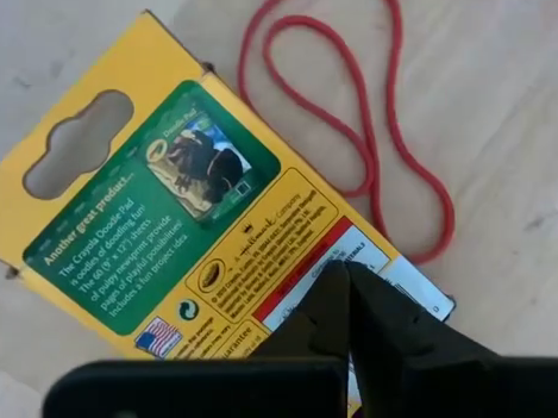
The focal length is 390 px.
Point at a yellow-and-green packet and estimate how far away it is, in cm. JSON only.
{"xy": [183, 216], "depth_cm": 9.4}
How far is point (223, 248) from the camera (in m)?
0.097
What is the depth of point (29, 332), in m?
0.101
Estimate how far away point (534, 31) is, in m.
0.098
